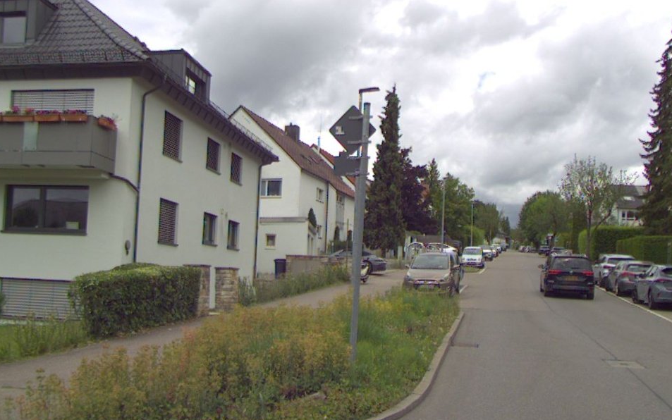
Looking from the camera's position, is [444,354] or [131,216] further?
[131,216]

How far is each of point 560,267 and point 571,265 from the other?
376 mm

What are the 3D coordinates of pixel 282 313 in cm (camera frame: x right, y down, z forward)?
(-71, 129, 892)

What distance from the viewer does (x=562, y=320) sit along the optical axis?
16.7 metres

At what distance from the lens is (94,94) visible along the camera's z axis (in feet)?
66.0

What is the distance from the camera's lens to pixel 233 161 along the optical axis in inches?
1198

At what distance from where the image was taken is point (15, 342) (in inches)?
415

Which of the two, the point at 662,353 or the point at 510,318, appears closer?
the point at 662,353

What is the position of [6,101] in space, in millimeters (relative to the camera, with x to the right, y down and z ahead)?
(-9163, -2894, 18925)

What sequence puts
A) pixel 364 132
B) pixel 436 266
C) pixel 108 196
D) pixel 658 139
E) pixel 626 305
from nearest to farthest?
pixel 364 132 < pixel 108 196 < pixel 626 305 < pixel 436 266 < pixel 658 139

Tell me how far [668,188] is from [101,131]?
4184 centimetres

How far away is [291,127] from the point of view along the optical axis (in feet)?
197

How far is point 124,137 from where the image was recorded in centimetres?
1988

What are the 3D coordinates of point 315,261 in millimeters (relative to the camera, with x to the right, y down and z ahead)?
(-889, 2069, 28517)

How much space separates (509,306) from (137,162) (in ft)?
38.0

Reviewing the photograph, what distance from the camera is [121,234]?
19.7 meters

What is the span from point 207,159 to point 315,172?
89.7ft

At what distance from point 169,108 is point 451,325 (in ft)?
42.3

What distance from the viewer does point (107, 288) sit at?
12562 mm

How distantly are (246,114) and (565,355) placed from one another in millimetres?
43434

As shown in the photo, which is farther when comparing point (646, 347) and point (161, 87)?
point (161, 87)

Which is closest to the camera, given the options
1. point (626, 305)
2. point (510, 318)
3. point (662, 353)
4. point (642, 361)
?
point (642, 361)

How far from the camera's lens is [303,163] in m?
51.2
